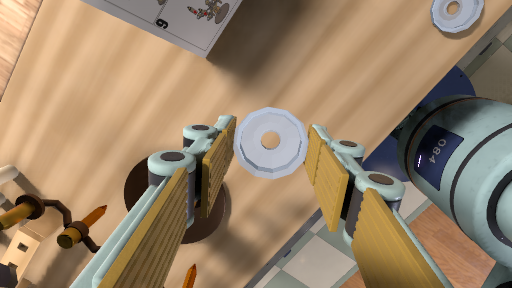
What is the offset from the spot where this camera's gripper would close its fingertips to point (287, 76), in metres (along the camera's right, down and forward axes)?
(0.032, -0.096, 0.182)

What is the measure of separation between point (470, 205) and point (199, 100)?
0.51 metres

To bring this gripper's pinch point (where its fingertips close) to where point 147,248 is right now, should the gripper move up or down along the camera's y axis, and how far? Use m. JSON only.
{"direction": "down", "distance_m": 0.024}

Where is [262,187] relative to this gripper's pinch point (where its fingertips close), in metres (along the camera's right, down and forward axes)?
(0.000, 0.063, 0.237)

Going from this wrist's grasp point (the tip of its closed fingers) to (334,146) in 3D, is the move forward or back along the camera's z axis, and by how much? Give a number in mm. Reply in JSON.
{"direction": "back", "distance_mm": 30}

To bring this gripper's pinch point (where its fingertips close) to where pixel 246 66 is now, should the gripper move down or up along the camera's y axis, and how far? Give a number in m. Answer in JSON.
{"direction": "up", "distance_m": 0.109}

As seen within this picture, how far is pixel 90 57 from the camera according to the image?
0.39 metres

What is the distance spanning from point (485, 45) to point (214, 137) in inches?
56.59

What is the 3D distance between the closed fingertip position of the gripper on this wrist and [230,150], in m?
0.03

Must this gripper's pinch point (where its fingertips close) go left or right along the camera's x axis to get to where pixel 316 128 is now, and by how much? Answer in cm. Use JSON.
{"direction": "right", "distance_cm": 3.3}

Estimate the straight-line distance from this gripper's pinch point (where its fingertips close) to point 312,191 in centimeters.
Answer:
25.6

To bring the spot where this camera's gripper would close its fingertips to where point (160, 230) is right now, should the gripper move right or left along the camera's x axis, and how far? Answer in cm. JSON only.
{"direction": "left", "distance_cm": 4.1}

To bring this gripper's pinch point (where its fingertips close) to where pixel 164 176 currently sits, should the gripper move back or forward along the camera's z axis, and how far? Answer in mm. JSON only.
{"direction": "back", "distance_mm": 80}

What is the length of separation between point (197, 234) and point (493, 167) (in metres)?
0.51

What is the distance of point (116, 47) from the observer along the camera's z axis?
382 mm

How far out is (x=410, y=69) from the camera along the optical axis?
371 millimetres

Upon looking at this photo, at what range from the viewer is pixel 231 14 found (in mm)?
354

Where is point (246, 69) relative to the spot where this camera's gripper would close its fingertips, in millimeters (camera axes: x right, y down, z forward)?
(-23, -105, 182)

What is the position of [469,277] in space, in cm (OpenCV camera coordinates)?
(118.3, 74.0, 156.8)

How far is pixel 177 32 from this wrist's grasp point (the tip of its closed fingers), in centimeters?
19.9
